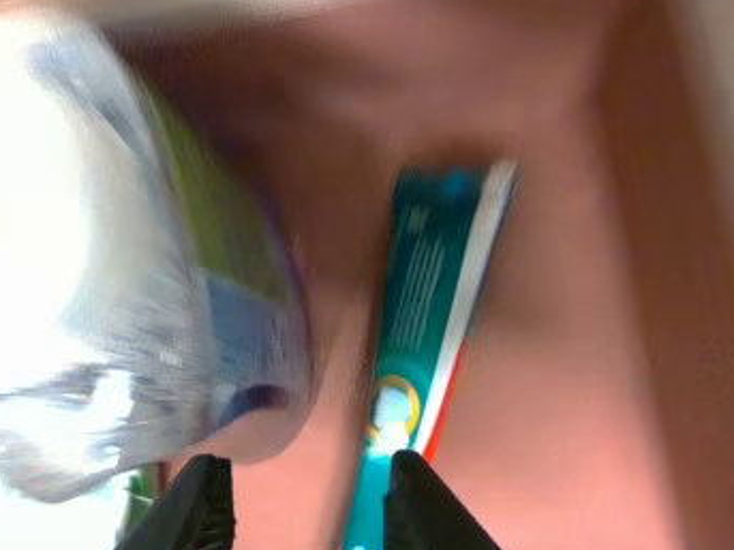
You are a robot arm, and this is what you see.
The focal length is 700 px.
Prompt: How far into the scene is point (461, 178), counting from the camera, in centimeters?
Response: 19.4 centimeters.

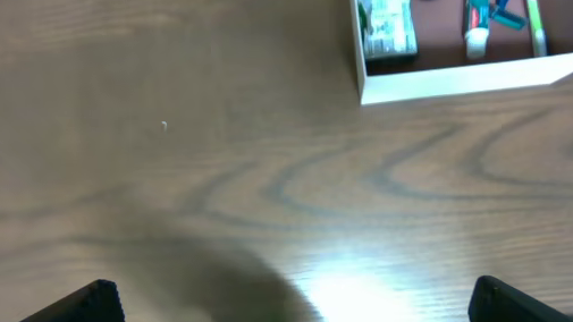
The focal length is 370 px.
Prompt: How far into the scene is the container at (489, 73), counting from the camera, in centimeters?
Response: 30.5 centimeters.

